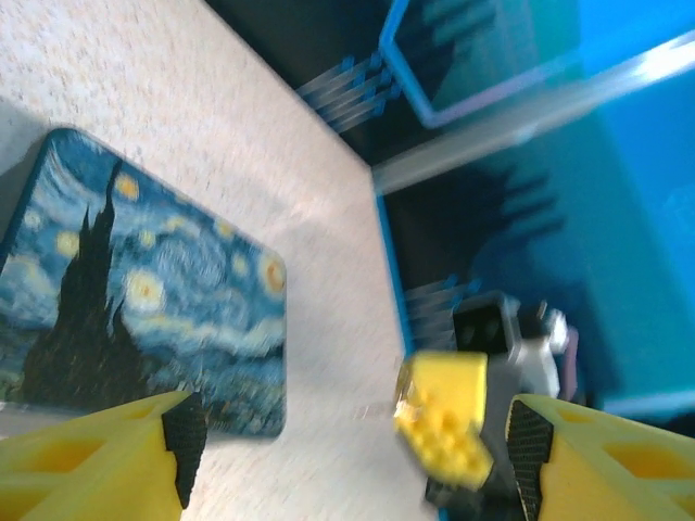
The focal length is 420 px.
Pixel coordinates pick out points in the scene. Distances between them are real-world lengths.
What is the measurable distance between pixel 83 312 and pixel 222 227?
10.8cm

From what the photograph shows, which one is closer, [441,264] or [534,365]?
[534,365]

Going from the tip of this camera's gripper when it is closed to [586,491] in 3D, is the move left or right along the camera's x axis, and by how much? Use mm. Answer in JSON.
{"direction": "right", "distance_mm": 35}

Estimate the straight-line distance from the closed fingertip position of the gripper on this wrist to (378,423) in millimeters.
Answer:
484

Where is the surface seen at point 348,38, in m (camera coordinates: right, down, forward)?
(0.001, -0.311, 0.589)

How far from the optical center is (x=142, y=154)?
33.0cm

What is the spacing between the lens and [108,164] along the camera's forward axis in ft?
0.679

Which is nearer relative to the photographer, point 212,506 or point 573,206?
point 212,506

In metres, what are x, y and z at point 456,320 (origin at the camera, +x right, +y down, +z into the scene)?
(0.074, 0.041, 0.288)

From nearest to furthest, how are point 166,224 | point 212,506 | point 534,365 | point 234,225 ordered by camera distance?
point 166,224 → point 534,365 → point 212,506 → point 234,225

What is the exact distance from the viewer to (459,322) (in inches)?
11.28

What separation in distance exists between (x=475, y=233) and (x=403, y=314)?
19.8cm

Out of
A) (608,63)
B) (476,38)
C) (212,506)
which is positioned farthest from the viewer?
(608,63)

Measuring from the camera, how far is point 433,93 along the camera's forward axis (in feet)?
2.329

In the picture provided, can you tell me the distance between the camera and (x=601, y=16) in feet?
2.011

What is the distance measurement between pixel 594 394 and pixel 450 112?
51.6 centimetres

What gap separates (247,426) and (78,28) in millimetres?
312

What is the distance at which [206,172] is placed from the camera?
394mm

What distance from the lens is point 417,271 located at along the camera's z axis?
0.811 metres

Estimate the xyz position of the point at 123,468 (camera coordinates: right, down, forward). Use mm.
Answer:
(-34, 31, 63)

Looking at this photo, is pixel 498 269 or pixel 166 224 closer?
pixel 166 224

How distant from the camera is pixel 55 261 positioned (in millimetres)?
171

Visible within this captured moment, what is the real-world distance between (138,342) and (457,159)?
0.736m

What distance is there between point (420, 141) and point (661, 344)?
1.696 ft

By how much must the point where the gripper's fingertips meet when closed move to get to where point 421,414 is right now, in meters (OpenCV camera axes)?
(0.034, 0.038, 0.105)

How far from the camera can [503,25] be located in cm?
60.6

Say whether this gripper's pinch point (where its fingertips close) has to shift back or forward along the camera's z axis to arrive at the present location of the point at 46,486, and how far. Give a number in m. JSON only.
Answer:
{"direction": "back", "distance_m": 0.036}
